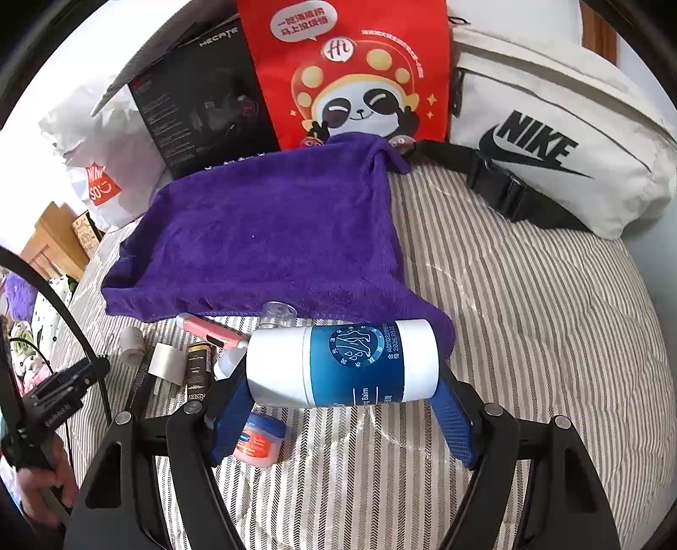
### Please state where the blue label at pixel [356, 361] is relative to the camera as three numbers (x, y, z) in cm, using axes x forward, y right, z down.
(9.4, 0.5, 2.8)

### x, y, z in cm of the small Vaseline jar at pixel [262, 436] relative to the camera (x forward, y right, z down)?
(13.6, -5.1, 9.2)

